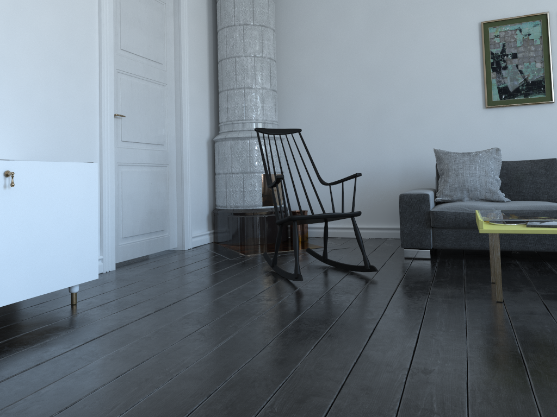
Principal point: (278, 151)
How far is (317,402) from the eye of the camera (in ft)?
4.34

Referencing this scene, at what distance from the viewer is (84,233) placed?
2441 millimetres

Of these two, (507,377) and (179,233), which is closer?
(507,377)

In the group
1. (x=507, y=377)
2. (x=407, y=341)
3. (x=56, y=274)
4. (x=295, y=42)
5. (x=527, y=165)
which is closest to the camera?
(x=507, y=377)

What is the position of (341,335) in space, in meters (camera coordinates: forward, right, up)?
(1.87, 0.25, -0.72)

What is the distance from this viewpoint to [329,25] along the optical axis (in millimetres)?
5016

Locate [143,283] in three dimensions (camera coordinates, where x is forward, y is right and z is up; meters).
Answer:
(2.93, -0.82, -0.81)

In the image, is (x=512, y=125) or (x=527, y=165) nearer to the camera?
(x=527, y=165)

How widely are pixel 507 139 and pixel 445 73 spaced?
0.83 metres

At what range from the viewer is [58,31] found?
10.1 feet

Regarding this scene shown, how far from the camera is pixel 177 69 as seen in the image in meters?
4.40

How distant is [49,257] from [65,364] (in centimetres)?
70

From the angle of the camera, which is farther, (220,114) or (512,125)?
(220,114)

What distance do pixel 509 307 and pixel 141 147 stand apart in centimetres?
287

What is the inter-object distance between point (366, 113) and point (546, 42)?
1.71 m

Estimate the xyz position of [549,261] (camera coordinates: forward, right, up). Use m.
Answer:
(3.28, 1.86, -0.76)

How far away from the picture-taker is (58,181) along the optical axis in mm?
2303

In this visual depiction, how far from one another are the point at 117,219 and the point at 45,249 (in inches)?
54.4

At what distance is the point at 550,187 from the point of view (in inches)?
152

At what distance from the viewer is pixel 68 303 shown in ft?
8.19

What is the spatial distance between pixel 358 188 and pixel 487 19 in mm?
2003

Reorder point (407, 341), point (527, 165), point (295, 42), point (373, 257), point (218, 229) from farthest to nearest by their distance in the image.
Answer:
1. point (295, 42)
2. point (218, 229)
3. point (527, 165)
4. point (373, 257)
5. point (407, 341)

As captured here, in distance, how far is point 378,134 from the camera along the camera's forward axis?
4.79 metres
